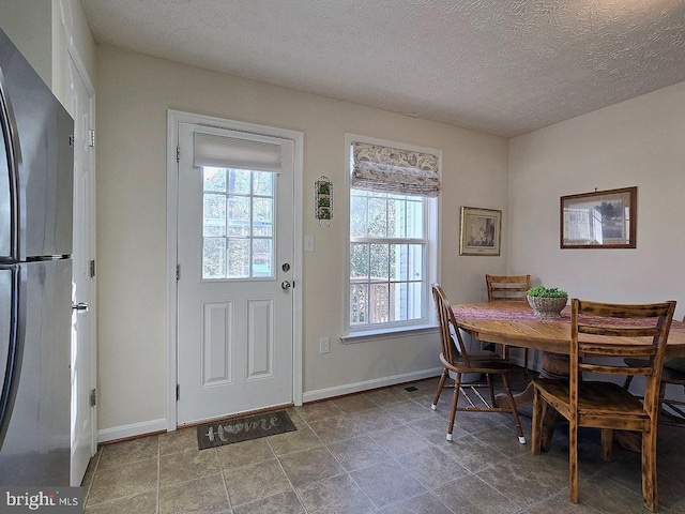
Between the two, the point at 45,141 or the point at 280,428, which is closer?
the point at 45,141

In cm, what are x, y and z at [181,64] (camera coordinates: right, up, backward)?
(-106, 126, -229)

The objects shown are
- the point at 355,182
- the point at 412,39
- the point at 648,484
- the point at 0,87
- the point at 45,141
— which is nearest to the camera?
the point at 0,87

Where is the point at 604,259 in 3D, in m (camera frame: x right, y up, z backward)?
(2.23, -0.02, -2.97)

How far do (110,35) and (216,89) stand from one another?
622mm

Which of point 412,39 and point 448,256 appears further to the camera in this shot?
point 448,256

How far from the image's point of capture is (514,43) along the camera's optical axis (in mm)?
2035

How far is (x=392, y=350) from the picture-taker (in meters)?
3.08

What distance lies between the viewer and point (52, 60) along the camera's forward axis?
1.25 metres

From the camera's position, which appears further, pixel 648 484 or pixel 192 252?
pixel 192 252

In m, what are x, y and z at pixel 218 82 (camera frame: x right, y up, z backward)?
(-0.85, 1.20, -2.40)

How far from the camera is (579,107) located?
2947 mm

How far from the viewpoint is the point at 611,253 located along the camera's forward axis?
2.92m

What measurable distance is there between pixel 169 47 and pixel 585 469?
11.1 ft

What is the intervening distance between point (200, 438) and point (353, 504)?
110 cm

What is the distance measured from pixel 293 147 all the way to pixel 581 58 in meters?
1.97

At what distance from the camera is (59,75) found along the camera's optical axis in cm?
134

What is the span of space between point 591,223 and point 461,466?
2.40 metres

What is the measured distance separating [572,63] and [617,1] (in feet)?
1.96

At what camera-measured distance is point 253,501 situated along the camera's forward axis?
163cm

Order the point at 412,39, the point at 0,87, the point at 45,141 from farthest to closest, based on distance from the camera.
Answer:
the point at 412,39, the point at 45,141, the point at 0,87

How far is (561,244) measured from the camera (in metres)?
3.29

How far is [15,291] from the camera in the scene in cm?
66
